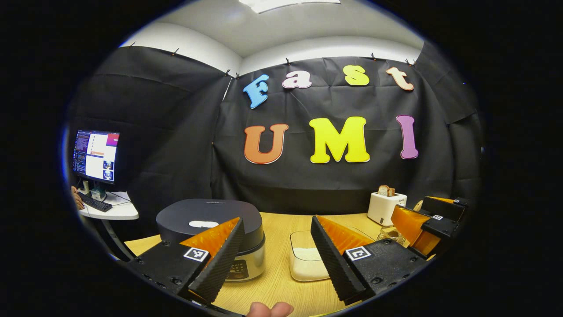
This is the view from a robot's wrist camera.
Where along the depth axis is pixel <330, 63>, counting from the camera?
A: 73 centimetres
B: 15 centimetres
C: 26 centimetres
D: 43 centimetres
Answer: A: 73 centimetres
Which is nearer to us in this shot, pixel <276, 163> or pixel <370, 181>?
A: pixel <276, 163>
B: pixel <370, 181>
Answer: B: pixel <370, 181>
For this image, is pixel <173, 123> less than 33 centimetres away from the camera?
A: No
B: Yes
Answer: A: No
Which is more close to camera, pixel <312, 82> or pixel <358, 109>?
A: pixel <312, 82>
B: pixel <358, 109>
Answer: B: pixel <358, 109>
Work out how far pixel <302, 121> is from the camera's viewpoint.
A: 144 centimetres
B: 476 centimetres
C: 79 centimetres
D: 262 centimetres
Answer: C: 79 centimetres
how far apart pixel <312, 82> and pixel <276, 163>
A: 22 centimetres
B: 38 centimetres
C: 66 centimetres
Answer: C: 66 centimetres
